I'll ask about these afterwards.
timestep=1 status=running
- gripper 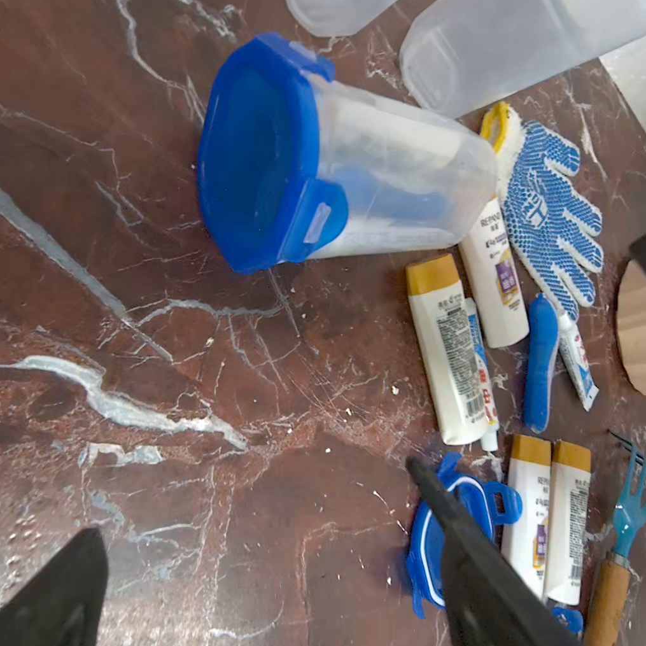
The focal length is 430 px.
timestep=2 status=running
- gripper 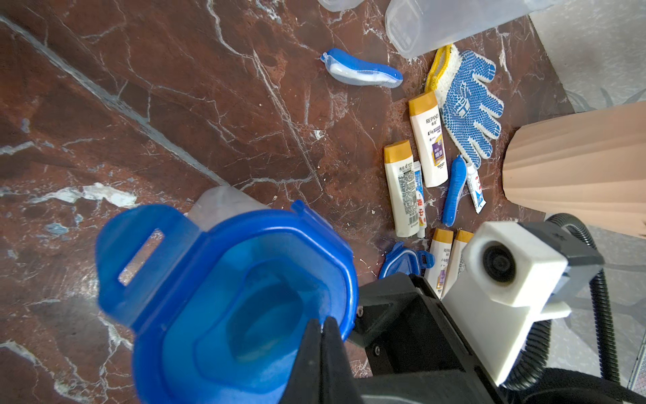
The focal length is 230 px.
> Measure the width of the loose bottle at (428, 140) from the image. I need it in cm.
3.7 centimetres
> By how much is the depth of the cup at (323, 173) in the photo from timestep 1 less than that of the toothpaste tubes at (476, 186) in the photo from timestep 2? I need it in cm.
23.5 centimetres
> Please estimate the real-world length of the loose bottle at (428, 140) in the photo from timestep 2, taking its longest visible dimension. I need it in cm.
11.9 centimetres
